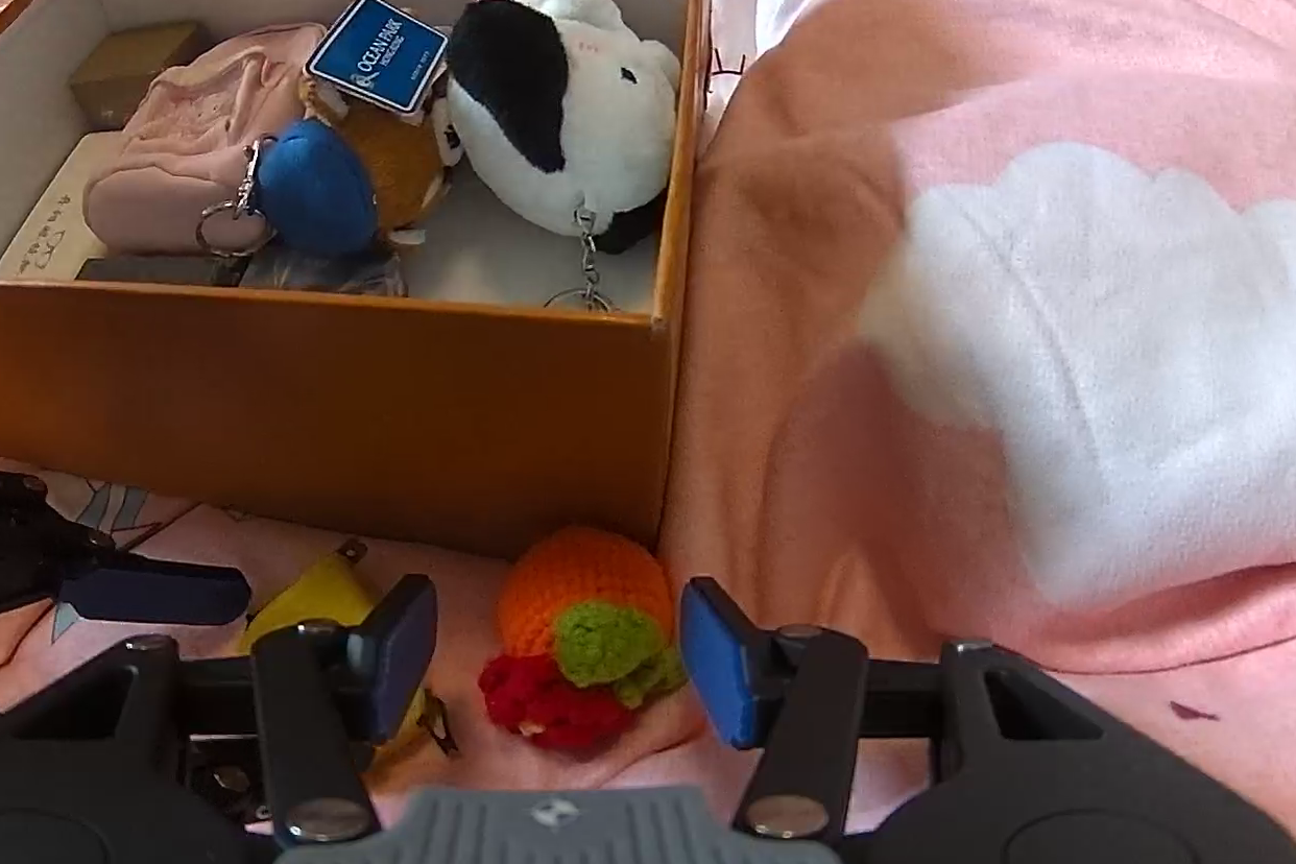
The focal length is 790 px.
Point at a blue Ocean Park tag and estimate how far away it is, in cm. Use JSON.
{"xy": [378, 54], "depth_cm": 24.0}
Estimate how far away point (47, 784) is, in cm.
5.2
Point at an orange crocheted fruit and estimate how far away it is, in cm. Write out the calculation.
Position in the image: (570, 568)
Edges: (499, 597), (666, 579)
Apparent size = sqrt((666 - 499)^2 + (597 - 579)^2) = 168 px
Actual size: about 4.1 cm
Distance from the camera = focal length * actual size / apparent size = 790 * 4.1 / 168 = 19.3 cm
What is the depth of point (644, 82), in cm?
23.3
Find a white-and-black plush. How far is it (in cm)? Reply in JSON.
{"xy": [564, 105], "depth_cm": 22.0}
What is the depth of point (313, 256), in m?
0.26
